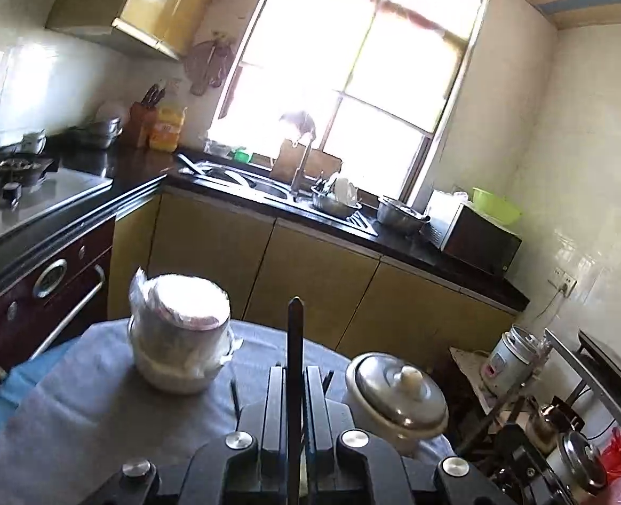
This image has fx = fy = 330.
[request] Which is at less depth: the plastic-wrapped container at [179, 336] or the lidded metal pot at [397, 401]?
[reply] The plastic-wrapped container is closest.
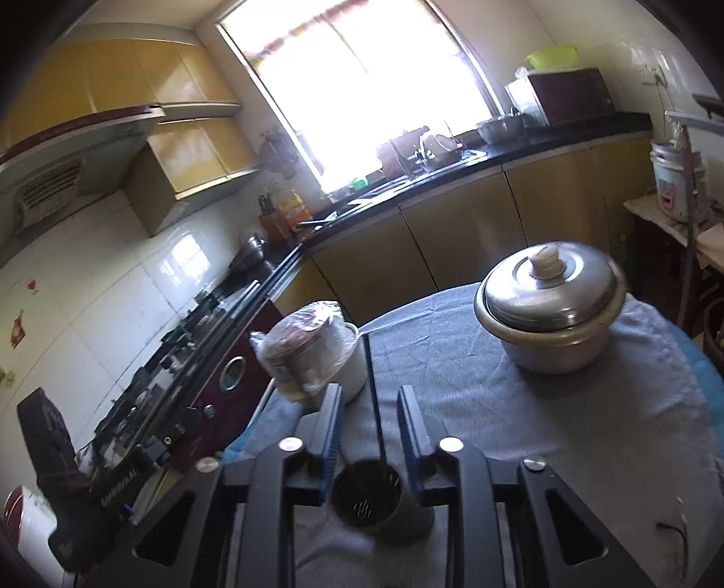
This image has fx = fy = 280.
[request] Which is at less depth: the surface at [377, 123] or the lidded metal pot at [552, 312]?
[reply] The lidded metal pot at [552, 312] is closest.
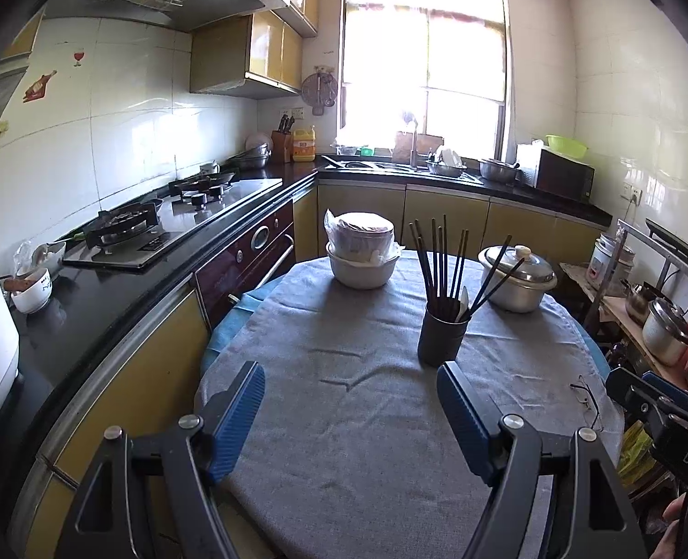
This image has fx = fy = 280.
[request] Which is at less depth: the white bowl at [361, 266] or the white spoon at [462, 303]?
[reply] The white spoon is closest.
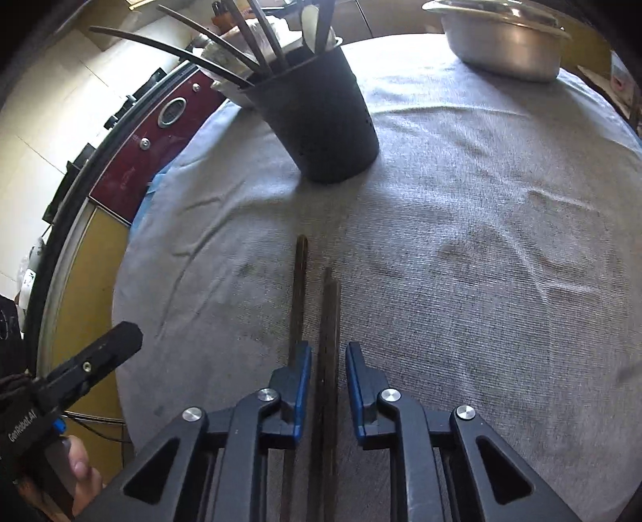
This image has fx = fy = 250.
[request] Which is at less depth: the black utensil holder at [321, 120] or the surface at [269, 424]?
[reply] The surface at [269, 424] is closest.
